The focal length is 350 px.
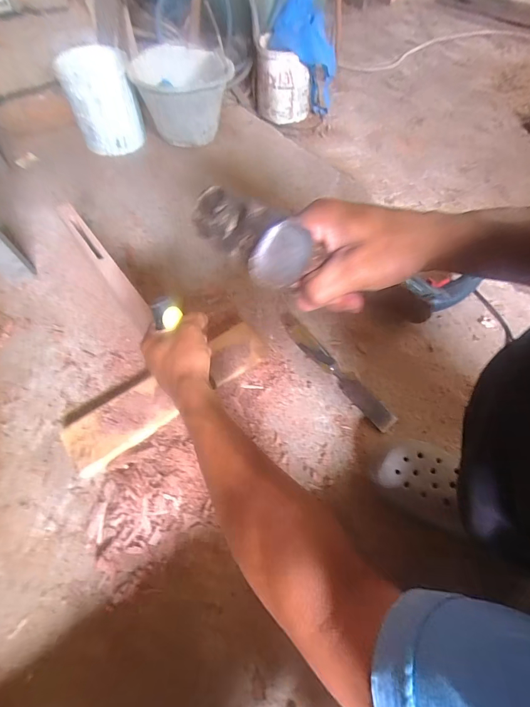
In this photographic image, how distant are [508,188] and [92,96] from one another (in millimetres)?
1166

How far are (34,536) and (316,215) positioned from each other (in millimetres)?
586

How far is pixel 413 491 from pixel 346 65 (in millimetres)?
1598

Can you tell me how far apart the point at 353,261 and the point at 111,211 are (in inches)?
32.95

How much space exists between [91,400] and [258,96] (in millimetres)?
1121

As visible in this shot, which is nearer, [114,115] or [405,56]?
[114,115]

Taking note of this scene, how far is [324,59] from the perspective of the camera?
1.026 meters

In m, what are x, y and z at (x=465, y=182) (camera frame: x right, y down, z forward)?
(0.578, -0.495, 1.012)

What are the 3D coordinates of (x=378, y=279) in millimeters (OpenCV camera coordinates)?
(77, -50, 237)

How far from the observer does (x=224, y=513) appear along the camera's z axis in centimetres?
25.6

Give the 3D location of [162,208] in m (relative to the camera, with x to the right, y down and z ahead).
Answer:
(-0.258, -0.366, 0.884)

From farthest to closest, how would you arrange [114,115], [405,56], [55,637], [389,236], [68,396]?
[405,56] → [114,115] → [68,396] → [55,637] → [389,236]

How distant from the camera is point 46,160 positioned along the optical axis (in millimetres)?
1035

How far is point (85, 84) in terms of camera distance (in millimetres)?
895

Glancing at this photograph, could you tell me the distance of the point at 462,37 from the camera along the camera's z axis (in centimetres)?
159.2

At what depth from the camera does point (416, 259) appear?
23.9cm

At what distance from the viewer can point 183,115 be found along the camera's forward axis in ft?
3.080

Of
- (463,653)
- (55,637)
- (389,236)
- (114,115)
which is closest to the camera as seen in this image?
(463,653)

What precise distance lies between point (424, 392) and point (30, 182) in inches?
45.46

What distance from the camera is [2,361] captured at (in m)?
0.661

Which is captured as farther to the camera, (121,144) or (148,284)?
(121,144)

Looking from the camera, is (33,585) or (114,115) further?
(114,115)

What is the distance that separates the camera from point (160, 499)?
52.4cm
